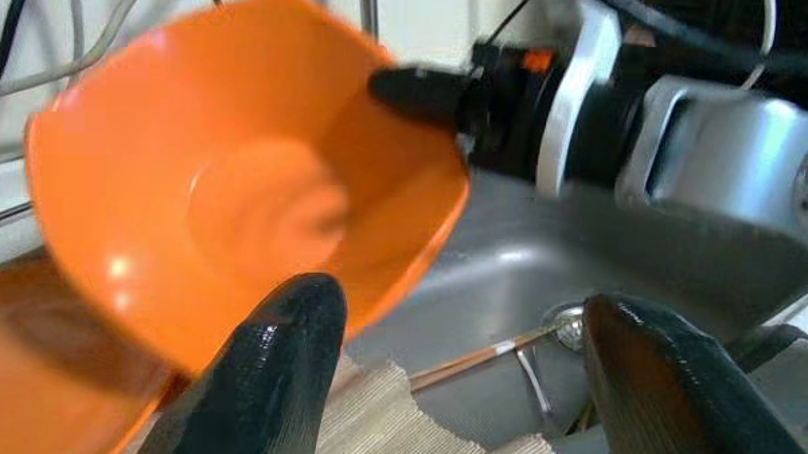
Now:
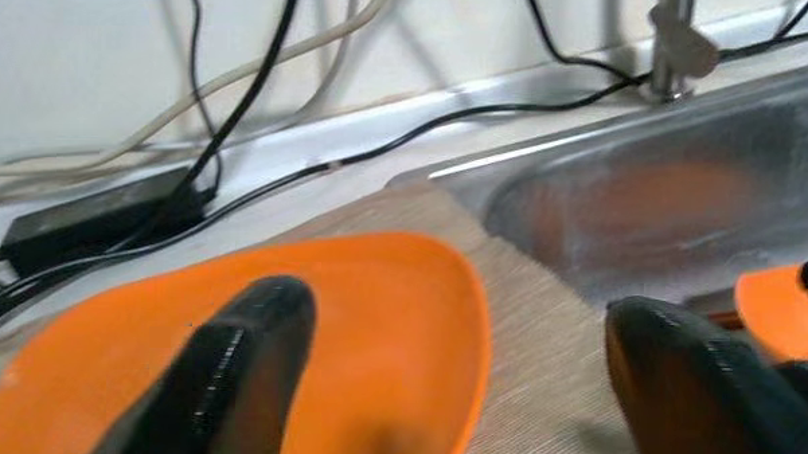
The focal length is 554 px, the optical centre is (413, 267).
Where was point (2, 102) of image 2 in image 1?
out of view
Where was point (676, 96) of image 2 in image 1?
hidden
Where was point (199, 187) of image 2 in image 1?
out of view
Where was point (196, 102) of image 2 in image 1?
out of view
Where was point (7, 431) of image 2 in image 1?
out of view
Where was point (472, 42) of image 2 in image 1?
hidden
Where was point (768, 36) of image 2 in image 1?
hidden
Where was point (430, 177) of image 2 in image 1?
hidden
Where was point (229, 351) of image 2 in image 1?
on the gripper
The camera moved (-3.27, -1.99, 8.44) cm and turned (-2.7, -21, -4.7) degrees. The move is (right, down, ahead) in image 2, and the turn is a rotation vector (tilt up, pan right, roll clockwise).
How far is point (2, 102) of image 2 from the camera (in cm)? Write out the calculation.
Same point in image 1: out of view, so can't triangulate
Depth: about 38.6 cm
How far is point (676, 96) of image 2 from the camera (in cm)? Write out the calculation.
Same point in image 1: hidden, so can't triangulate
Depth: about 46.9 cm
